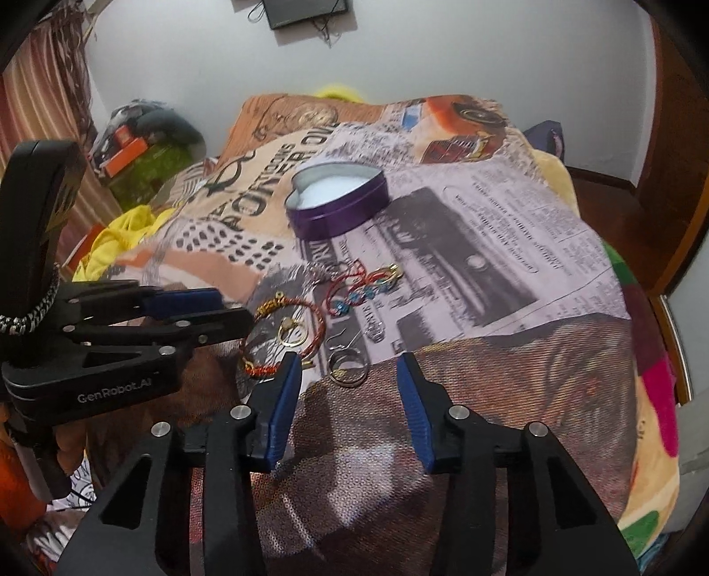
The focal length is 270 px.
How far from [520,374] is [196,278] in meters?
0.23

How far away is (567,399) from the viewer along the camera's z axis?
100 millimetres

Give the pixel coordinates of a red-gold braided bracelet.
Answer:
[321,323]

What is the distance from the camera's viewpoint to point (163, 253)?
0.732 ft

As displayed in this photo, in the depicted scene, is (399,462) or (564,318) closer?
(399,462)

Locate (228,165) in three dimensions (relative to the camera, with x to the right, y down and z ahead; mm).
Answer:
(-183, -200, 369)

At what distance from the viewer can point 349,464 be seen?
0.351 ft

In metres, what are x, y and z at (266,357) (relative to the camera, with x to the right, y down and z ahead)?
(-0.048, 0.039, 0.157)

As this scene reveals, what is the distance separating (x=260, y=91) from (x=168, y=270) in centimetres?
149.7

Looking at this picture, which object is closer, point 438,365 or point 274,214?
point 438,365

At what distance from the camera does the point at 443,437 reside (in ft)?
0.23

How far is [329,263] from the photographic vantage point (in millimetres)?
211

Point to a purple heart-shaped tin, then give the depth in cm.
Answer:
[340,221], 23.3 cm

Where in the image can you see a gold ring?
(292, 342)

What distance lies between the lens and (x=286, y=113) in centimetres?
57.0

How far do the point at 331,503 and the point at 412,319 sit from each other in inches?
4.31

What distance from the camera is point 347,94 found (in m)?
1.16

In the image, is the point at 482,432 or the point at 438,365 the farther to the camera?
the point at 438,365

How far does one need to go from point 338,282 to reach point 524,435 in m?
0.15

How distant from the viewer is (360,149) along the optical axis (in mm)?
339
